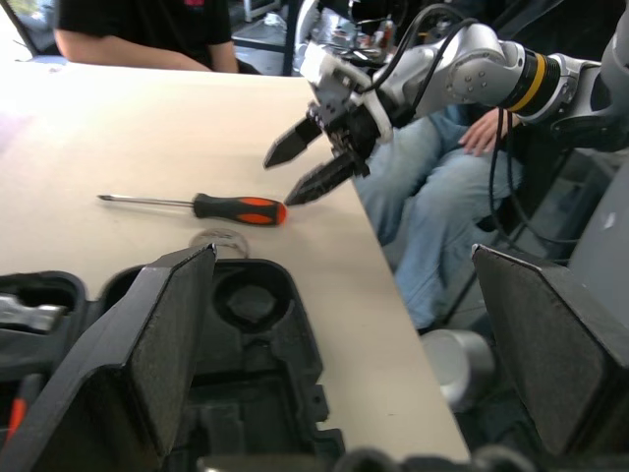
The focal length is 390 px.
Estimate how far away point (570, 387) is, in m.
0.067
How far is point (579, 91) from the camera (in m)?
0.367
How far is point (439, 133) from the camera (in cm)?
94.9
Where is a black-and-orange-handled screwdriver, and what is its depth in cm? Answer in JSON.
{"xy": [250, 210], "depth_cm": 38.1}
